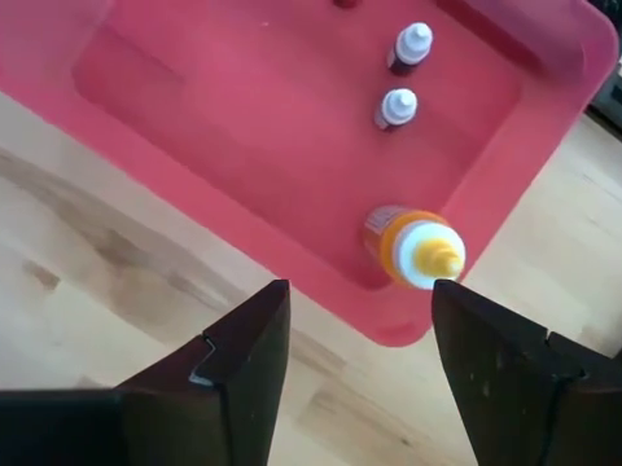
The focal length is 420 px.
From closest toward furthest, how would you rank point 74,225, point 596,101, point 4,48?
point 4,48 < point 596,101 < point 74,225

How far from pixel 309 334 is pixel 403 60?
172 millimetres

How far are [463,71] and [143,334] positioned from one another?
25.6 cm

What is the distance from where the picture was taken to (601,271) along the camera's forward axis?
26.4cm

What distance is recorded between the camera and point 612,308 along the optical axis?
10.44 inches

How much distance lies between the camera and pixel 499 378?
7.7 centimetres

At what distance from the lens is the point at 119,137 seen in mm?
259

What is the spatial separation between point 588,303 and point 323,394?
183 mm

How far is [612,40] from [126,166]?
266 mm

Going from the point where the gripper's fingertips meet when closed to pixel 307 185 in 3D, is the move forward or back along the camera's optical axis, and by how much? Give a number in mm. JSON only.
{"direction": "forward", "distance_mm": 152}

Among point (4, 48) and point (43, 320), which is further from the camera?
point (43, 320)

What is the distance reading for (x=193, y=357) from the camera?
0.223 ft

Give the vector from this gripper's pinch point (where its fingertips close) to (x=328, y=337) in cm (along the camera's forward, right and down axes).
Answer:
(16.0, -0.4, 4.8)

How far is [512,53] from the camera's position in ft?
0.80

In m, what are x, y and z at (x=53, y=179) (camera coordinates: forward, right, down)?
(0.261, -0.155, -0.033)

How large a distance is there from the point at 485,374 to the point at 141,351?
0.24 meters

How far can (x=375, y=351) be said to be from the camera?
269 mm

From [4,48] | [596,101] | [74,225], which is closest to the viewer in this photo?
[4,48]

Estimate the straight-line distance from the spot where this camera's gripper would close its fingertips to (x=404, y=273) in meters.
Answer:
0.06

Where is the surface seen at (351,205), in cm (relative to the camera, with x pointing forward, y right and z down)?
(26.1, 2.5, -1.7)

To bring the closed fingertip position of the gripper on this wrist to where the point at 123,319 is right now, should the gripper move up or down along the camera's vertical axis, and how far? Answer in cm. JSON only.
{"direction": "down", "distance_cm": 3.6}

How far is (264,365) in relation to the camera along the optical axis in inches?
3.11

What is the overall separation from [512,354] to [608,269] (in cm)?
24.8

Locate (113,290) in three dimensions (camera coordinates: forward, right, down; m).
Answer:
(0.266, -0.122, 0.036)

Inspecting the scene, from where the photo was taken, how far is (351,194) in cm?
26.0

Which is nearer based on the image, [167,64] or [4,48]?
[4,48]

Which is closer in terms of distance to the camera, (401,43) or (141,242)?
(401,43)
